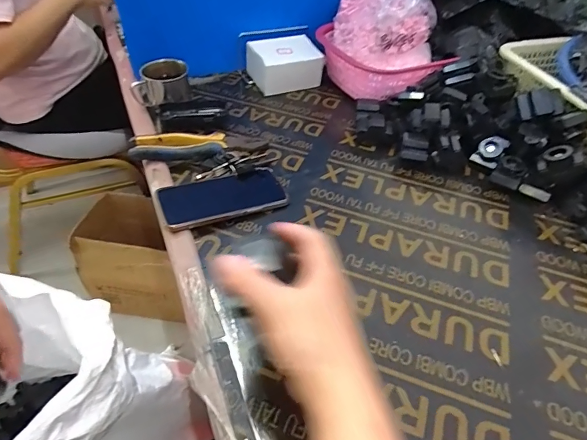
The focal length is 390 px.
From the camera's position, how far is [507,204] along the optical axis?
55.3 centimetres

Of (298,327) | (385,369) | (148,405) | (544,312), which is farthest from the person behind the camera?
(148,405)

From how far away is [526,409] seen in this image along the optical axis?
1.177 feet

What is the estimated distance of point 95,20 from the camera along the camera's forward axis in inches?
42.87

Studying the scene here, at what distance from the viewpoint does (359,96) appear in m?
0.700

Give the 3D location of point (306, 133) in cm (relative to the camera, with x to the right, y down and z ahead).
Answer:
(2.2, -14.5, 65.8)

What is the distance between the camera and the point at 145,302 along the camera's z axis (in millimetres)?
1121

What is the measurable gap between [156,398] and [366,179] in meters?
0.418

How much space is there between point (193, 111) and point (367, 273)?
1.335 ft

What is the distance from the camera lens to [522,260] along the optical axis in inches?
19.04

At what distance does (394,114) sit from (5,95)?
87.6cm

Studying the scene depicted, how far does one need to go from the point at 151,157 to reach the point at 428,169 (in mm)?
410

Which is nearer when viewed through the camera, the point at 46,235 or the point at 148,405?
the point at 148,405

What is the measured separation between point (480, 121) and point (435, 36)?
0.899ft

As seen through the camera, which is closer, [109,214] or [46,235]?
[109,214]

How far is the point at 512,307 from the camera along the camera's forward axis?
434 millimetres

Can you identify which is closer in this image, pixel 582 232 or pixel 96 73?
pixel 582 232

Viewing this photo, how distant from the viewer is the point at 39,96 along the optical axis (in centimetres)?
91.9

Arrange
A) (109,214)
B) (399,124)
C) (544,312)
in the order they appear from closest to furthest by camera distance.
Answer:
(544,312)
(399,124)
(109,214)

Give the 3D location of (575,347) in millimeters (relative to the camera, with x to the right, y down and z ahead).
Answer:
(291, 132, 404)

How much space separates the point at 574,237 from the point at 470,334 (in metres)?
0.234

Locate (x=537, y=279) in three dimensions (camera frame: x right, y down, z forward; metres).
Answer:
(0.290, 0.071, 0.466)

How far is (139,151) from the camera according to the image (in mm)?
558
